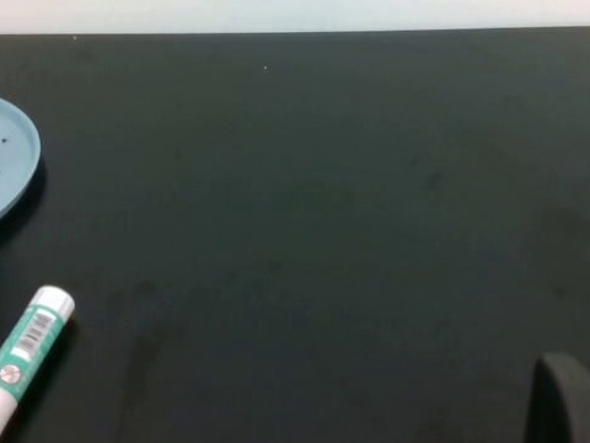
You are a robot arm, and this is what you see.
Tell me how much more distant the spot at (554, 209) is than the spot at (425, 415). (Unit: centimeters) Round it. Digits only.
9
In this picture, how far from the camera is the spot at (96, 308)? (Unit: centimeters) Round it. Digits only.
32
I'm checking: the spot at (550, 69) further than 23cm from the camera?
Yes
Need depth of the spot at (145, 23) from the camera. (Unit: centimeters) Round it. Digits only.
51
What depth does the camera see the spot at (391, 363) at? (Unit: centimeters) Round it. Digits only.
31
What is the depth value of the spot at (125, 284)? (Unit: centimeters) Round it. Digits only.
33
